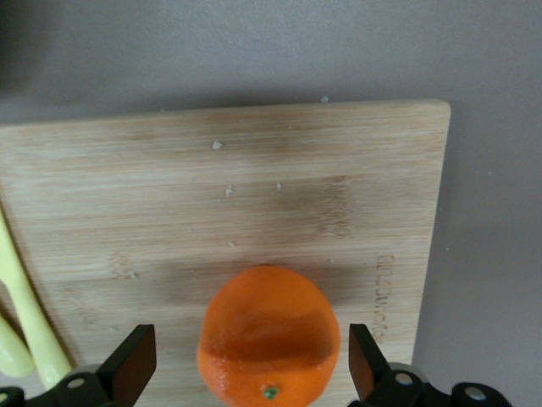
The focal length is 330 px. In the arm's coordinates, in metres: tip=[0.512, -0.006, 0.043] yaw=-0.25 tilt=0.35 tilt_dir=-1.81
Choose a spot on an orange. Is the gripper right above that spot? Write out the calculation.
Orange: at (269, 341)
Spot straight below the gripper: (253, 331)
Gap right in the picture ≈ 0.009 m
Gap up in the picture ≈ 0.010 m (measured parallel to the ground, though from here the point appears below the landing spot)
Picture right, in the arm's axes = (cos(yaw), sin(yaw)) = (cos(-0.25), sin(-0.25)) = (0.969, -0.247)
Picture up, in the arm's axes = (-sin(yaw), cos(yaw)) = (0.247, 0.969)
Move = gap right × picture right + gap up × picture up = 0.009 × (0.969, -0.247) + 0.010 × (0.247, 0.969) = (0.011, 0.007) m
Goal = tip + move = (0.512, -0.006) + (0.011, 0.007) = (0.523, 0.001) m
Length of the move = √(0.011² + 0.007²) = 0.013 m
Lined up (within 0.02 m)? 0.013 < 0.02, so yes
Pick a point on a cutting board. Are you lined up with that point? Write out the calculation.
Cutting board: at (136, 212)
Spot straight below the gripper: (253, 331)
Gap right in the picture ≈ -0.061 m
Gap up in the picture ≈ 0.050 m
Picture right, in the arm's axes = (cos(yaw), sin(yaw)) = (cos(-0.25), sin(-0.25)) = (0.969, -0.247)
Picture up, in the arm's axes = (-sin(yaw), cos(yaw)) = (0.247, 0.969)
Move = gap right × picture right + gap up × picture up = -0.061 × (0.969, -0.247) + 0.050 × (0.247, 0.969) = (-0.047, 0.064) m
Goal = tip + move = (0.512, -0.006) + (-0.047, 0.064) = (0.465, 0.058) m
Length of the move = √((-0.047)² + 0.064²) = 0.079 m
Lined up (within 0.02 m)? 0.079 ≥ 0.02, so no
